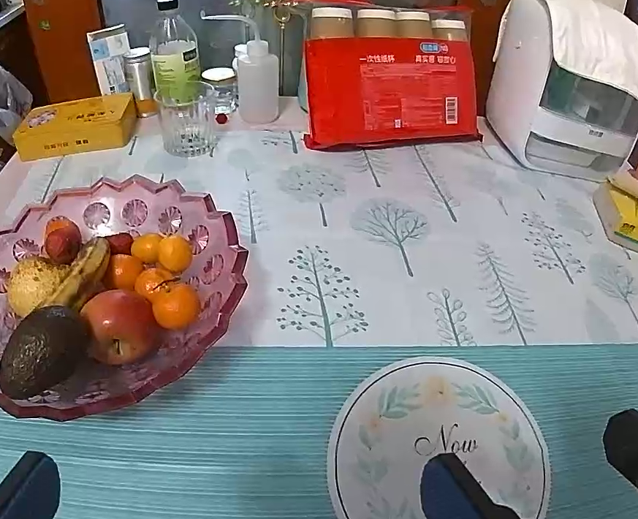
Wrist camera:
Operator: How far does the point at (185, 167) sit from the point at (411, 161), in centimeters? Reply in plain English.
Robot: The distance separating the point at (411, 161) and the point at (185, 167) is roughly 31.9 centimeters.
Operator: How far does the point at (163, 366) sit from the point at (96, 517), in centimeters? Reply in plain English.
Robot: The distance separating the point at (96, 517) and the point at (163, 366) is roughly 13.1 centimeters.
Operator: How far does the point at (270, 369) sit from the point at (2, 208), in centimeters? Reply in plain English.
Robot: The distance separating the point at (2, 208) and the point at (270, 369) is roughly 44.6 centimeters.
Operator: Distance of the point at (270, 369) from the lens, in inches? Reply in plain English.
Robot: The z-distance from the camera to the point at (270, 369) is 14.9 inches.
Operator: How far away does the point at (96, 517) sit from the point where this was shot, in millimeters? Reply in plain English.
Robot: The distance between the lens and the point at (96, 517) is 266 millimeters.
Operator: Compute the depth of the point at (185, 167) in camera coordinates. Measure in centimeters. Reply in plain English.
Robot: The estimated depth of the point at (185, 167) from the camera is 58.3 centimeters.
